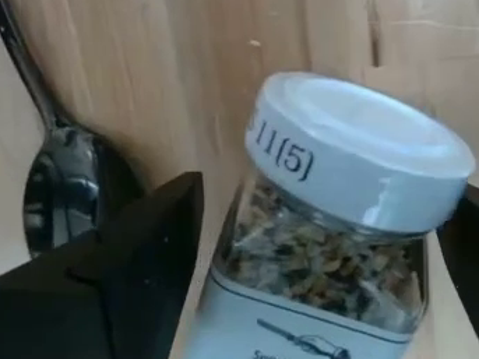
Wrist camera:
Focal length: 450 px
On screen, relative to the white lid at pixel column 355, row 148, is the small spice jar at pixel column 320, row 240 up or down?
Down.
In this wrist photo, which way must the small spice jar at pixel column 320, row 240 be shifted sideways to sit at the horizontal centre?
Left.
